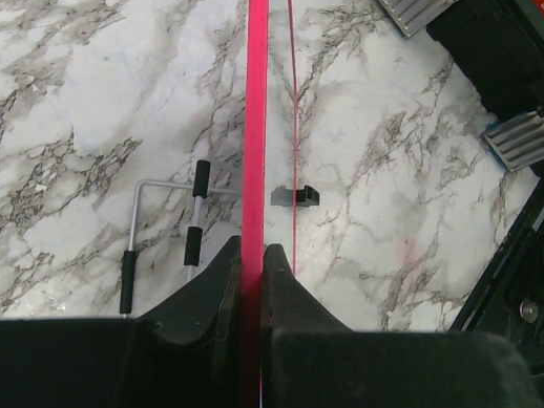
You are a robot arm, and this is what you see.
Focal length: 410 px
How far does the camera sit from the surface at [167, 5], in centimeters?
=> 40.1 centimeters
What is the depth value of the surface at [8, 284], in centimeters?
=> 31.7 centimeters
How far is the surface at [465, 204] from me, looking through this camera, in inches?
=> 19.9 inches
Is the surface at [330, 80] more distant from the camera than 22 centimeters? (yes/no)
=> yes
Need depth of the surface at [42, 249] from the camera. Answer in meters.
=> 0.330 meters
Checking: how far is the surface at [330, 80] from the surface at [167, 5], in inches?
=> 7.3 inches
